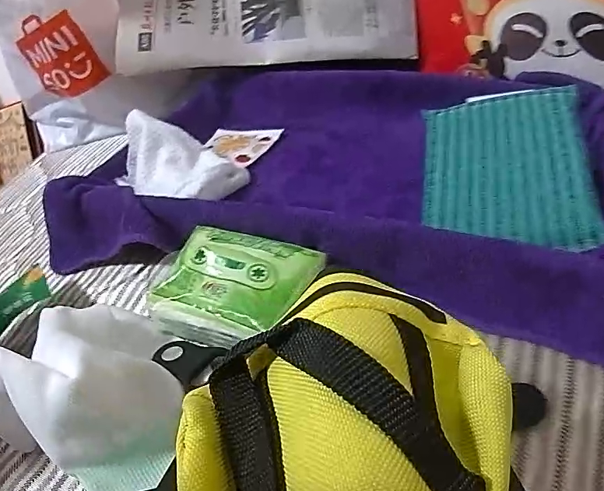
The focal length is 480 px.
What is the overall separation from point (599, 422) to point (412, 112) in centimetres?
27.6

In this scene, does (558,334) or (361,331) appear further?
(558,334)

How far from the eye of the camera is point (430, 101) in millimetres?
355

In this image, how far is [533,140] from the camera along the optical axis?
21.8 centimetres

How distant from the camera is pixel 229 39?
41.1 centimetres

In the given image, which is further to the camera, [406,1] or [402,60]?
[402,60]

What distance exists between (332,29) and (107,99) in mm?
236

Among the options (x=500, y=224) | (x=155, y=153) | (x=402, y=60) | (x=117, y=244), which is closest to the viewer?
(x=500, y=224)

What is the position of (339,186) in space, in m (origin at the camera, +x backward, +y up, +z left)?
(-0.299, 0.037, -0.023)

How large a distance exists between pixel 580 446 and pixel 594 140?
0.206m

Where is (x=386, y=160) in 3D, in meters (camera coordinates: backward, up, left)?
(-0.316, 0.058, -0.056)

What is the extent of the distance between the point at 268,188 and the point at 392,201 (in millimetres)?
85

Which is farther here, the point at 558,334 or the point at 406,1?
the point at 406,1

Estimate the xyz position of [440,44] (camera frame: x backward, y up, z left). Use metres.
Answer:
(-0.355, 0.167, -0.108)

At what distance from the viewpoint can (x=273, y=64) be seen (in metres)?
0.418

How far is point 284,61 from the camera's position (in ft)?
1.341

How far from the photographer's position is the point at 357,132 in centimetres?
35.7

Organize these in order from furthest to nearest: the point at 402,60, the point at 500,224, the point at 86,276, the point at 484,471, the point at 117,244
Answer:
the point at 402,60
the point at 86,276
the point at 117,244
the point at 500,224
the point at 484,471

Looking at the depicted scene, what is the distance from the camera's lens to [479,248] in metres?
0.185

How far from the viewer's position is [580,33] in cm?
29.0

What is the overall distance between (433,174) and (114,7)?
0.342 meters

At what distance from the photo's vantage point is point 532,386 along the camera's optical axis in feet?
0.544
